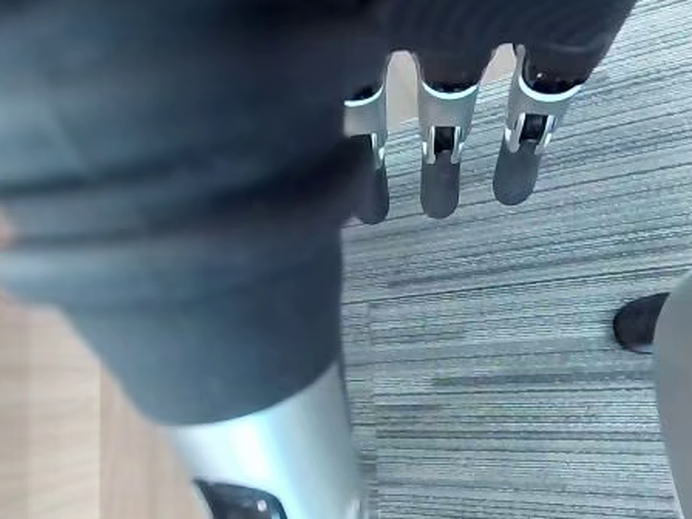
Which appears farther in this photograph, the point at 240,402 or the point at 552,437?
the point at 552,437

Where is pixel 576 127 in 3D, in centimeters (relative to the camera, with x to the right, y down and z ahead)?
(28.7, -16.3, 58.4)

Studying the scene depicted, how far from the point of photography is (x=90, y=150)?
0.178 feet

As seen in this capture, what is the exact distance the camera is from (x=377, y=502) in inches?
24.14

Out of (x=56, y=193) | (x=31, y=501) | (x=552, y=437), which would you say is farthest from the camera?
(x=31, y=501)

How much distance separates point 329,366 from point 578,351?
1.798 feet

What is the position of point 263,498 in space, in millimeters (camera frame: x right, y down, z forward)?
(-13, 37, 70)

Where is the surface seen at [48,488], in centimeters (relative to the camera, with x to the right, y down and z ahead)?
(-43.7, 33.8, 68.9)

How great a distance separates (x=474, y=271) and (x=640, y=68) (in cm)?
30.4

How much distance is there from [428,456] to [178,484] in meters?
0.374

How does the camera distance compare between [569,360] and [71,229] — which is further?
[569,360]

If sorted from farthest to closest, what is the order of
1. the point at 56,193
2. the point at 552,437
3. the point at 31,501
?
the point at 31,501 → the point at 552,437 → the point at 56,193

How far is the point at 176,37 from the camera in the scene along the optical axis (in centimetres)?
5.1

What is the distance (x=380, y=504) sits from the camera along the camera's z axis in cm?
61.1

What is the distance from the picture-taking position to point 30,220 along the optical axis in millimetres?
59

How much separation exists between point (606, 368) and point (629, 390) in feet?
0.111

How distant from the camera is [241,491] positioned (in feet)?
0.229

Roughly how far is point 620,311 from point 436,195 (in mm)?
443

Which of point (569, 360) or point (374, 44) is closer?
point (374, 44)

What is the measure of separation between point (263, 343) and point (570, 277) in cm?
56.7

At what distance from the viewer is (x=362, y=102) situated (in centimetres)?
12.6

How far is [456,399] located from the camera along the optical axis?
59.1 cm

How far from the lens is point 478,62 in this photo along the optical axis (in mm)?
118
